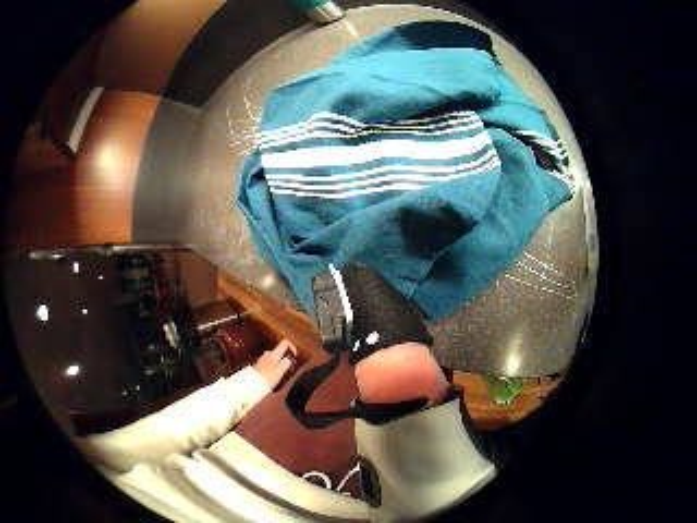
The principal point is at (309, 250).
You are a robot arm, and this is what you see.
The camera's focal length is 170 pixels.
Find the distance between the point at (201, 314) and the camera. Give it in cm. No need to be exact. 173
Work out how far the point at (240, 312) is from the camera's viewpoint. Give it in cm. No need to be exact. 198
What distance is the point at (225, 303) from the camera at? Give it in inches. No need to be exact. 80
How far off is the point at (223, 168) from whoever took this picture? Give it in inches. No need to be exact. 13
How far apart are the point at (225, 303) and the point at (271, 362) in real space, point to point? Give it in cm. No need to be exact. 212
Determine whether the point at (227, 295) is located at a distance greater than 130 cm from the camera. Yep
